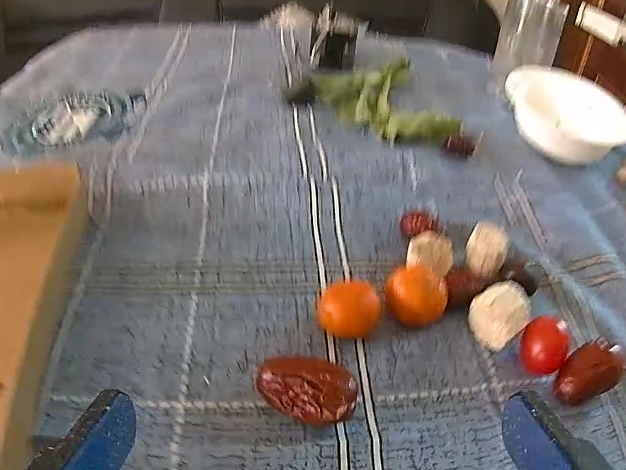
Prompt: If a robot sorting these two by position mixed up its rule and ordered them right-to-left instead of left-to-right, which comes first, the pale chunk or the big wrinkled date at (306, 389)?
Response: The pale chunk.

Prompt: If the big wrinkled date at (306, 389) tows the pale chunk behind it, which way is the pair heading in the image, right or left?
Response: Left.

